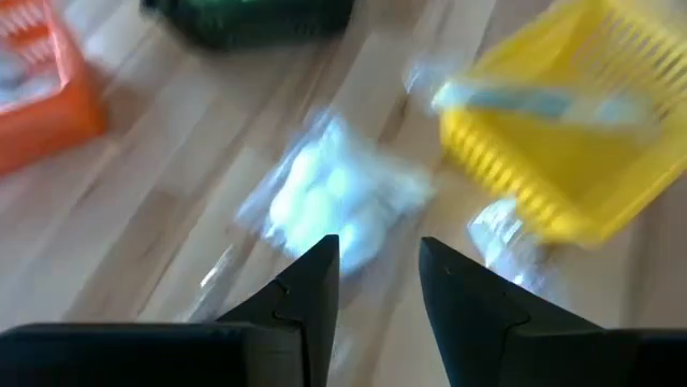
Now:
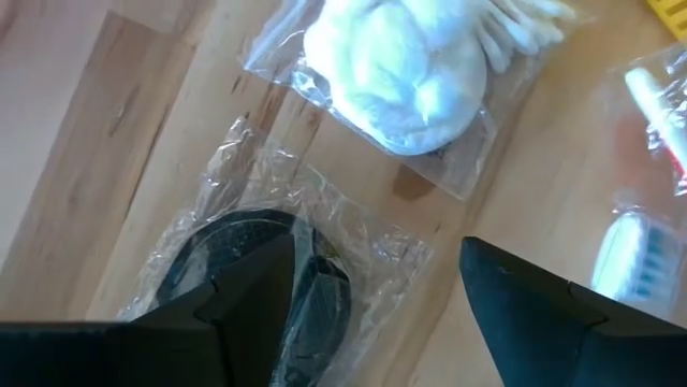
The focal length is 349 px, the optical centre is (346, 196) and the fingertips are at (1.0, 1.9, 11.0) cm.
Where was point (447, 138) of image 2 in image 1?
[363, 259]
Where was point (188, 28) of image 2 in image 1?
[200, 197]
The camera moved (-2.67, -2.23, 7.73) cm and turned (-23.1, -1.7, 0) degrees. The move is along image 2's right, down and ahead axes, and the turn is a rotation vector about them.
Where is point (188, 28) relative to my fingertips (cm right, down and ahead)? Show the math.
Same point in image 1: (200, 197)
Lens distortion: small, but the shift is too small to rely on once the turn is undone
Depth ~ 15.0 cm
Right of the camera = (x - centre x) * depth / focal length = (188 - 346) * 15.0 / 349 = -6.8 cm
Down from the camera = (y - centre y) * depth / focal length = (28 - 196) * 15.0 / 349 = -7.2 cm
Offset = (right, down, depth) - fingertips = (-6.8, -7.2, 15.0) - (1.0, 1.9, 11.0) = (-7.8, -9.1, 4.0) cm
Would the fingertips close on that exact spot? no
